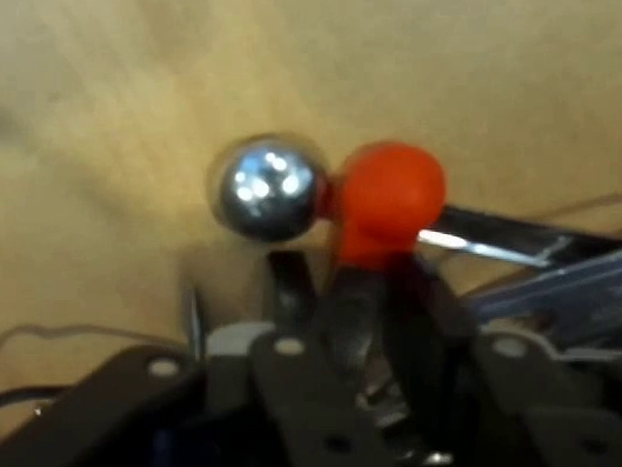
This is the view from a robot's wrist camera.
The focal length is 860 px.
Operator: Give your best guess for how wide the shiny silver ball at pixel (269,189) is. Use inches. Answer in a sentence.
Robot: The true width of the shiny silver ball at pixel (269,189) is 0.8 inches.
Operator: At what distance from the camera does the shiny silver ball at pixel (269,189) appear? Use inches. Answer in a sentence.
Robot: Relative to the camera, the shiny silver ball at pixel (269,189) sits at a depth of 6.4 inches.
